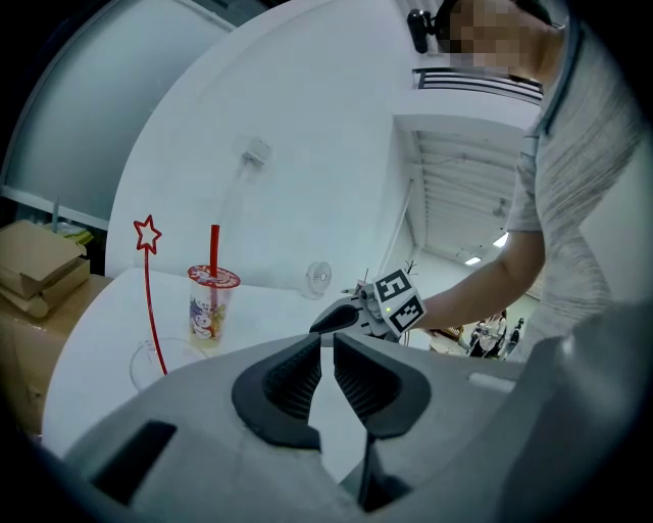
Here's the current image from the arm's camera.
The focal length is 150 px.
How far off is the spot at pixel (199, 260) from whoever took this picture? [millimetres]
458 millimetres
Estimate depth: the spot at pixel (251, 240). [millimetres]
596 millimetres
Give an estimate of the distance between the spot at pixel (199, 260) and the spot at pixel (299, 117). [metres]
0.715 metres
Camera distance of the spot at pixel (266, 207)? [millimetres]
599 millimetres
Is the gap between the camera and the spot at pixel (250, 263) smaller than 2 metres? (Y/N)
Y
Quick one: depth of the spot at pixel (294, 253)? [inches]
31.6 inches
